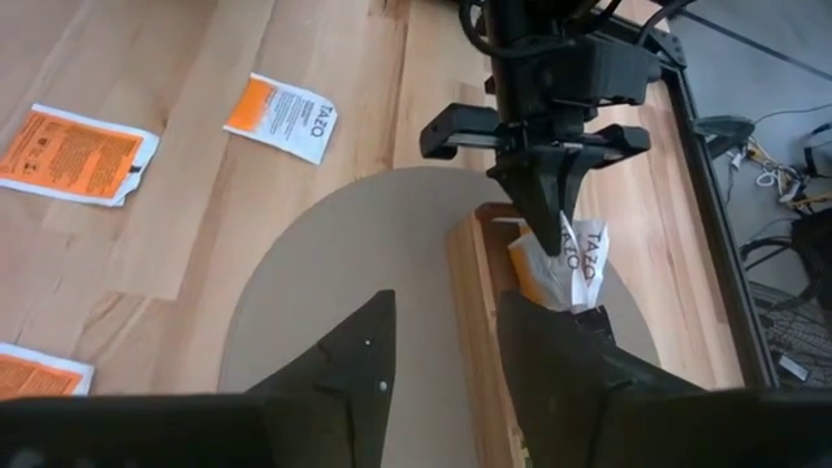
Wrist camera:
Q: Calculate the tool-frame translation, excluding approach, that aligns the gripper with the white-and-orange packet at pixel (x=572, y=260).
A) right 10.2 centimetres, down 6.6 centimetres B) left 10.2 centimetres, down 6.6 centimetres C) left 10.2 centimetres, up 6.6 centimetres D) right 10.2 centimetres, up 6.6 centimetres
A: A)
